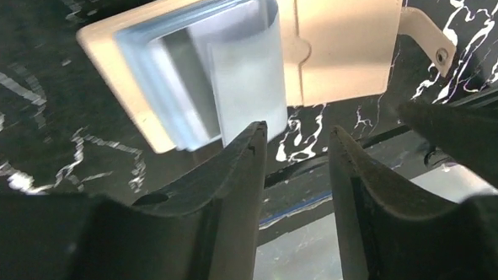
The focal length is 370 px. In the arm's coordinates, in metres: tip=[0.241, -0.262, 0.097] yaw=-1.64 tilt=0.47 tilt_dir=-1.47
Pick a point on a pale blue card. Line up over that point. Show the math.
Pale blue card: pixel (241, 71)
Spot straight below the gripper: (247, 52)
Offset right in the picture ≈ -0.004 m
Offset up in the picture ≈ -0.010 m
Picture right, in the arm's axes = (cos(yaw), sin(yaw)) = (cos(-1.64), sin(-1.64)) = (-0.069, -0.998)
Picture up, in the arm's axes = (-sin(yaw), cos(yaw)) = (0.998, -0.069)
Move = offset right * picture right + offset up * picture up = -0.004 * (-0.069, -0.998) + (-0.010) * (0.998, -0.069) = (-0.010, 0.005) m
New position = tip + move = (0.241, -0.262) + (-0.010, 0.005) = (0.231, -0.257) m
Distance to move = sqrt((-0.010)^2 + 0.005^2) = 0.011 m
Lined up already (within 0.02 m)? 0.011 < 0.02, so yes
